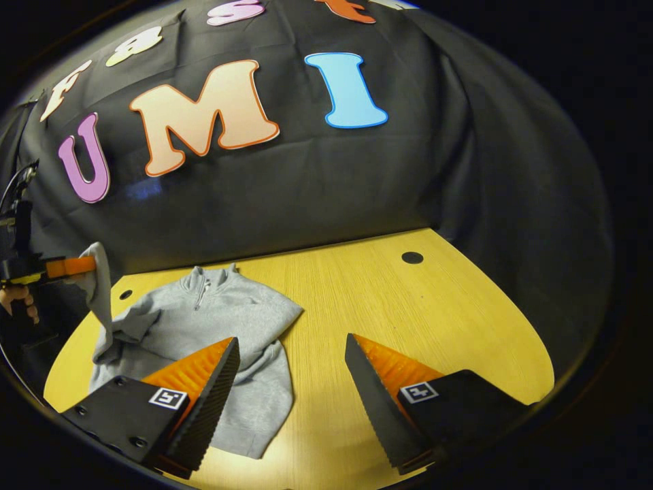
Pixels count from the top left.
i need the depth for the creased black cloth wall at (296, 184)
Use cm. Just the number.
53
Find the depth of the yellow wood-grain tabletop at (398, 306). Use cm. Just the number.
39
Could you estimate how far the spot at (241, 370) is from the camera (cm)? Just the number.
25
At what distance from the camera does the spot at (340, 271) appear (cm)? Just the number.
52
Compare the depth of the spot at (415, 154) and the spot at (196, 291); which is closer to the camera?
spot at (196, 291)
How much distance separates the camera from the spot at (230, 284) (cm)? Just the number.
46
